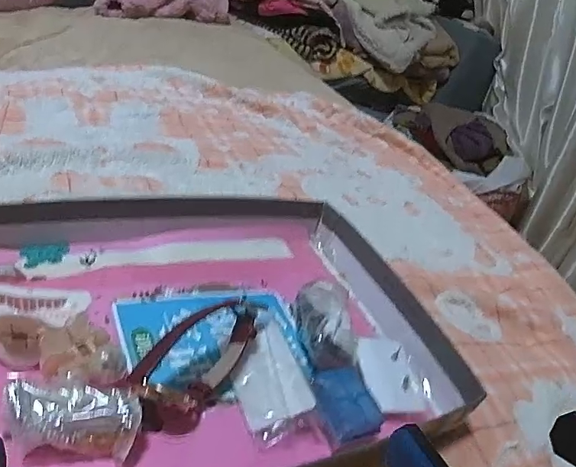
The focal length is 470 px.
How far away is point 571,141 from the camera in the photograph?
1.45 meters

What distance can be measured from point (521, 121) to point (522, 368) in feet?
5.49

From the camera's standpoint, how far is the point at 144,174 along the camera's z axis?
1.468ft

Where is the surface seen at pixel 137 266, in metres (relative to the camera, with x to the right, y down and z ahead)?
(-0.106, 0.023, 0.323)

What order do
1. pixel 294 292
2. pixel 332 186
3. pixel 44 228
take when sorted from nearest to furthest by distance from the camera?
pixel 44 228 < pixel 294 292 < pixel 332 186

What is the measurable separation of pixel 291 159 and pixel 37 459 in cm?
47.2

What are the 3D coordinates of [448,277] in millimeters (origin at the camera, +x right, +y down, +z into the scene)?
(169, 41, 471)

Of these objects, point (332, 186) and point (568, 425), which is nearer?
point (568, 425)

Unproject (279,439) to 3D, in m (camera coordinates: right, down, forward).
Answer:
(-0.002, 0.110, 0.237)

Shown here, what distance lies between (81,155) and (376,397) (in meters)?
0.36

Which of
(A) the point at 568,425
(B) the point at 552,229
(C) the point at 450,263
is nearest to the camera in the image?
(A) the point at 568,425

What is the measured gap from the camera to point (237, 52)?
109.6 cm

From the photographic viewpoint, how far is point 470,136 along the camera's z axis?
1558mm

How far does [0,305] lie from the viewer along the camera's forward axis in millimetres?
218

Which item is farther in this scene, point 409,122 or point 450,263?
point 409,122

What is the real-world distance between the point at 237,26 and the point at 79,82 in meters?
0.95

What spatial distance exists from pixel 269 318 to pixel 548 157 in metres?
1.72

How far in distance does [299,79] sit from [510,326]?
0.74 metres

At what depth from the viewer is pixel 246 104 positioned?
2.378ft

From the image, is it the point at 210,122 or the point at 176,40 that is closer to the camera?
the point at 210,122

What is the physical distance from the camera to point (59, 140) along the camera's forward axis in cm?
46.1

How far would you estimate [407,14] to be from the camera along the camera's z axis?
66.30 inches

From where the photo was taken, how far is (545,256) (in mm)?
1516
